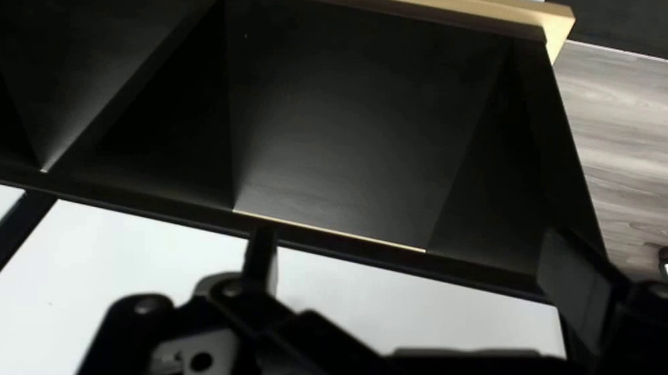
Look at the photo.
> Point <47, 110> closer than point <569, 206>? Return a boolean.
False
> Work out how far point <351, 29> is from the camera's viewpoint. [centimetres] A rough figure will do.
About 59 cm
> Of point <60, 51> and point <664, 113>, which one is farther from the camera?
Point <664, 113>
